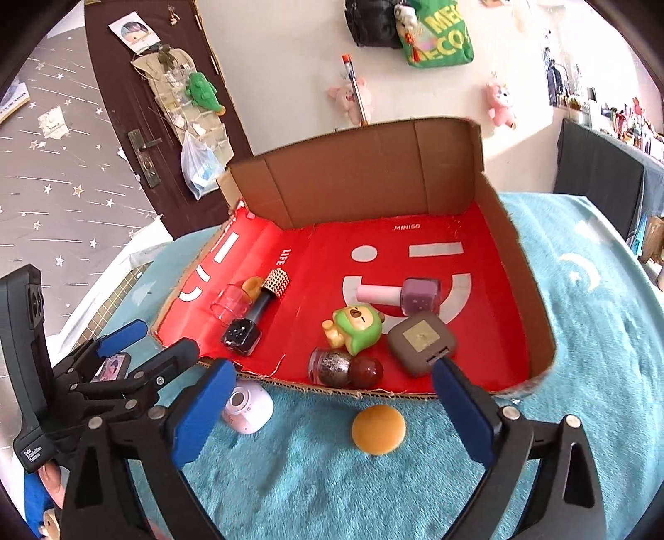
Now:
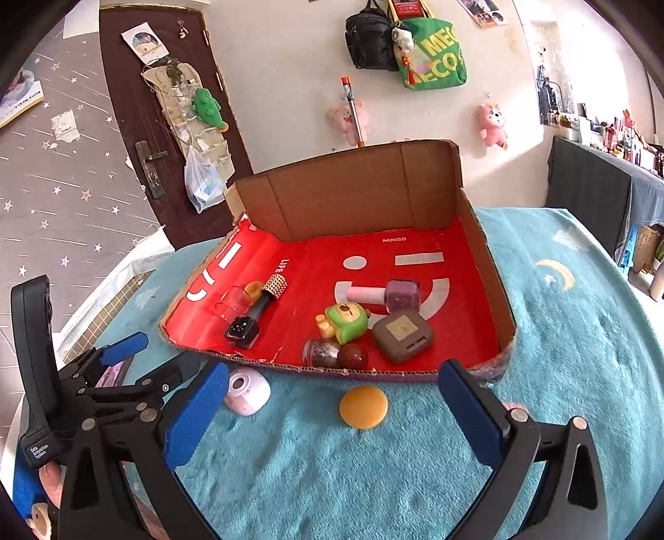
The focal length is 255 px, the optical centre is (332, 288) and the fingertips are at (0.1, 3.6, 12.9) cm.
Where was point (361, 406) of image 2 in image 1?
[375, 428]
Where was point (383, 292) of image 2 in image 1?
[399, 292]
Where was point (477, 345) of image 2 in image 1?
[505, 356]
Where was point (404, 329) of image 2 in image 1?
[423, 338]
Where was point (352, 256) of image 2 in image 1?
[360, 246]
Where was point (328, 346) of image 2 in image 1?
[337, 359]
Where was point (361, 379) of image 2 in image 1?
[375, 399]
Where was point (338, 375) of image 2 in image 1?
[349, 395]
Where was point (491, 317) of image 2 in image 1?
[521, 324]
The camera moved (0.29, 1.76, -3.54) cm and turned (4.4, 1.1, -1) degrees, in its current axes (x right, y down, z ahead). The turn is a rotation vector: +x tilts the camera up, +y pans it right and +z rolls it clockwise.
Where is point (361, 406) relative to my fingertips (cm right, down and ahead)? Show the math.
Match in image 1: (375, 428)
Lens distortion: too large to triangulate
Depth by eye ≈ 17.9 cm
Right of the camera ≈ 2.2 cm
Down from the camera ≈ 9.0 cm
From the fingertips = (right, down, depth) − fingertips = (2.2, 9.0, 17.9) − (0.1, 3.6, 12.9) = (2.1, 5.4, 5.0) cm
If I closed now, would that point be between the fingertips? no
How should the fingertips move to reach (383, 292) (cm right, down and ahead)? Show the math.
Match in image 1: (399, 292)
Lens distortion: small
With the camera's turn undone = (399, 292) rotated by (-4.4, -1.1, 1) degrees = (394, 313)
Parallax in y = 313 − 292 = 21 px
Pixels from centre = 313 − 288 = 25 px
Depth = (focal length × move down − pixels from centre × move ahead) ÷ parallax = (255 × 1.76 − 25 × (-3.54)) ÷ 21 = (448.8 − (-88.5)) ÷ 21 = 537.3 ÷ 21 = 25.6 cm
Right of the camera = (x − centre x) × depth ÷ focal length = (383 − 332) × 25.6 ÷ 255 = 5.1 cm
Down from the camera = (y − centre y) × depth ÷ focal length = (292 − 288) × 25.6 ÷ 255 = 0.4 cm
From the fingertips = (right, down, depth) − fingertips = (5.1, 0.4, 25.6) − (0.1, 3.6, 12.9) = (5.0, -3.2, 12.7) cm
If I closed now, would that point be between the fingertips? no
